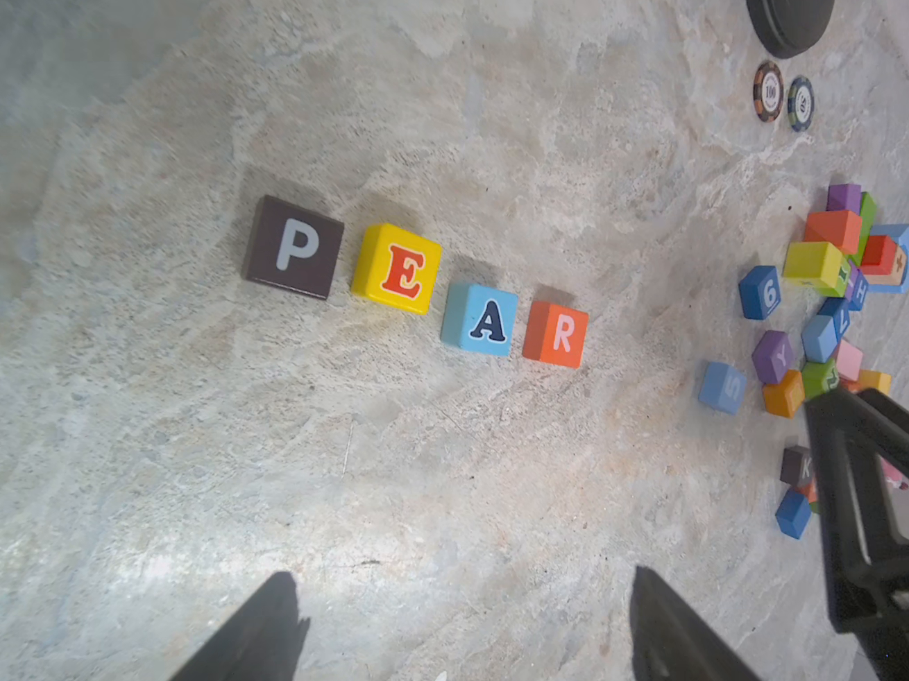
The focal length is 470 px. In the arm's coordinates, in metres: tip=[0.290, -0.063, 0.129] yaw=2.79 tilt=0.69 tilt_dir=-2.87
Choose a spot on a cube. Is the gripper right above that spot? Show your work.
Cube: at (758, 286)
Where the gripper would land: (310, 429)
Offset right in the picture ≈ 0.328 m
Offset up in the picture ≈ 0.050 m
Picture right, in the arm's axes = (cos(yaw), sin(yaw)) = (cos(2.79), sin(2.79)) = (-0.939, 0.344)
Picture up, in the arm's axes = (-sin(yaw), cos(yaw)) = (-0.344, -0.939)
Move = offset right · picture right + offset up · picture up = 0.328 · (-0.939, 0.344) + 0.050 · (-0.344, -0.939) = (-0.325, 0.066) m
New position = tip + move = (0.290, -0.063) + (-0.325, 0.066) = (-0.035, 0.003) m
Length of the move = √((-0.325)² + 0.066²) = 0.332 m
Lined up (within 0.02 m)? 0.332 ≥ 0.02, so no
